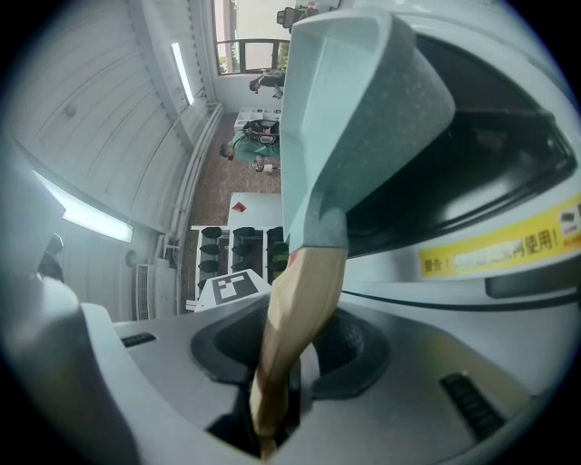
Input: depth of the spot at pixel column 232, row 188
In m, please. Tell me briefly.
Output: Its depth is about 2.64 m.
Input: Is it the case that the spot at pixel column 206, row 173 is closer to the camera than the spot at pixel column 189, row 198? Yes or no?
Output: No.
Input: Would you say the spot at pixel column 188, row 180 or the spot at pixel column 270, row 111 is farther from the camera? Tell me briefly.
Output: I'd go with the spot at pixel column 270, row 111.
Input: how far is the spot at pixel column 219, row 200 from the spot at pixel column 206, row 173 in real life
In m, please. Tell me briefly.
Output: Close to 0.79 m.
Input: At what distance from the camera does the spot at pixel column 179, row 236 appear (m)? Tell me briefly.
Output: I'd say 1.97 m.
